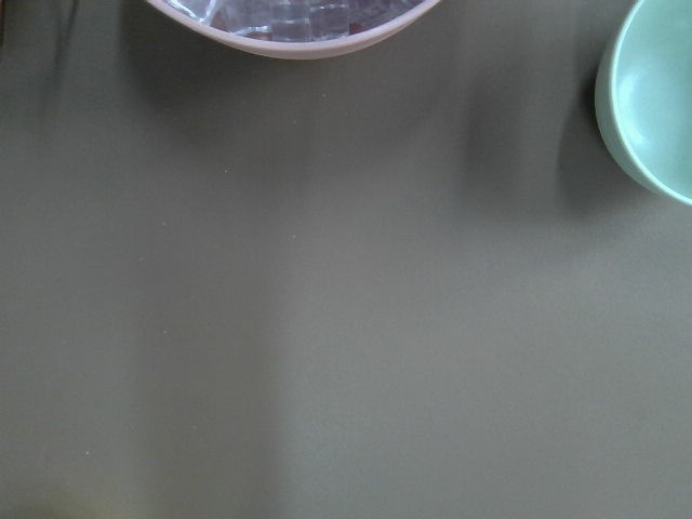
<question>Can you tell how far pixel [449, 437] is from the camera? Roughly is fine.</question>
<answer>328 mm</answer>
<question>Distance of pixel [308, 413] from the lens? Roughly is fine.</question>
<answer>325 mm</answer>
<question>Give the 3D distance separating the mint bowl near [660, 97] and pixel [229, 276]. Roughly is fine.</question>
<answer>286 mm</answer>
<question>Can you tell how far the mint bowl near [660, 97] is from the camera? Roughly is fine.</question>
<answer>302 mm</answer>
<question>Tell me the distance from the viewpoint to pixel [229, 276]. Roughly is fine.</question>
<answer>315 mm</answer>
